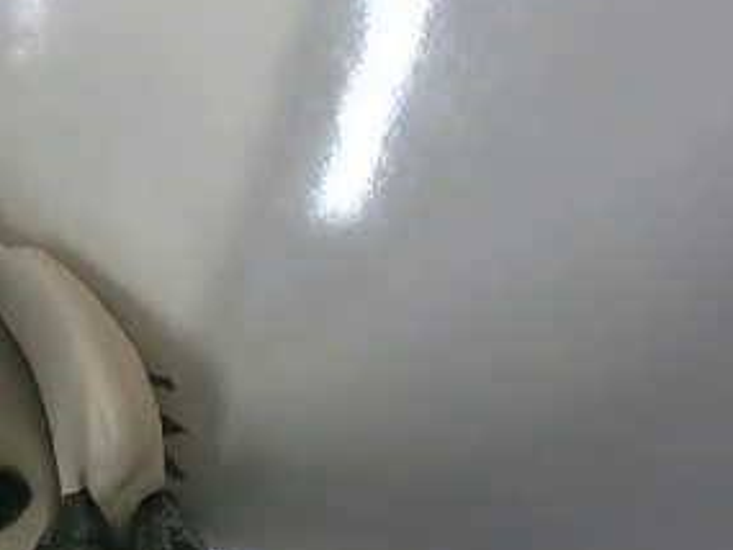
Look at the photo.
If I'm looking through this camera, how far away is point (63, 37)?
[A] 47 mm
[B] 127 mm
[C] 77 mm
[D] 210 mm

B

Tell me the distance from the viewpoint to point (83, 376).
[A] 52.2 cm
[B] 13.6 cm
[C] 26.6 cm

B

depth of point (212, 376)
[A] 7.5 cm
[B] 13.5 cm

B

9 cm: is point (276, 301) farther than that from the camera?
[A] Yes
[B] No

A

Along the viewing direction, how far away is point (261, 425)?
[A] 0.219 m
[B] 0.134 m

B

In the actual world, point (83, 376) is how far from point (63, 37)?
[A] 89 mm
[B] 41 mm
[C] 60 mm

B

